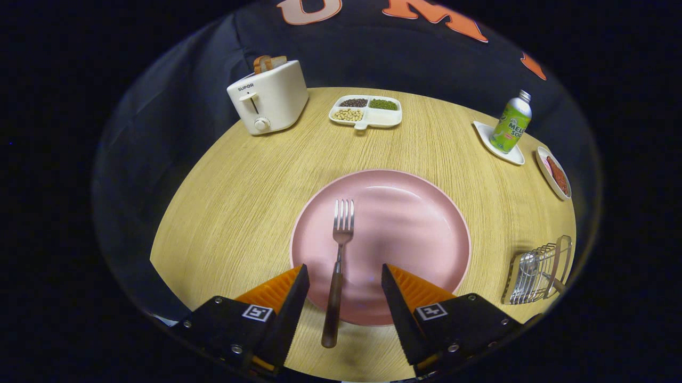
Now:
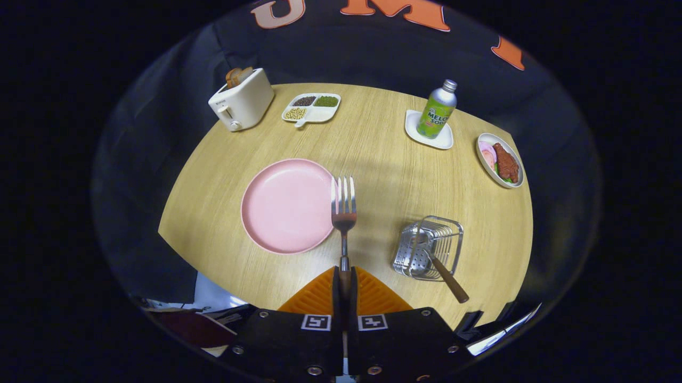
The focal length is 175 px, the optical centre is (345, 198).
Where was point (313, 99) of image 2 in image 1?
[364, 101]
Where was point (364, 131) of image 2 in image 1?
[443, 141]
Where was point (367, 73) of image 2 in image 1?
[412, 80]
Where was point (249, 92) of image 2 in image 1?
[285, 79]
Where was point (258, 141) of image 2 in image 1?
[297, 148]
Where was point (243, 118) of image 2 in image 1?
[274, 114]
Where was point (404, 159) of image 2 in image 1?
[495, 178]
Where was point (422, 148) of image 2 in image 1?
[503, 164]
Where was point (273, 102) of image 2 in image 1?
[309, 104]
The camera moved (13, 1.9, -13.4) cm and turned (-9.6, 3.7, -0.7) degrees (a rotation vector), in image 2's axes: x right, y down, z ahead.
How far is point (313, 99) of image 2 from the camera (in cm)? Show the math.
In image 1: (364, 101)
Lens distortion: too large to triangulate
Estimated depth ≈ 45.8 cm
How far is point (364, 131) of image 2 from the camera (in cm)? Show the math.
In image 1: (443, 141)
Lens distortion: too large to triangulate
Estimated depth ≈ 41.0 cm
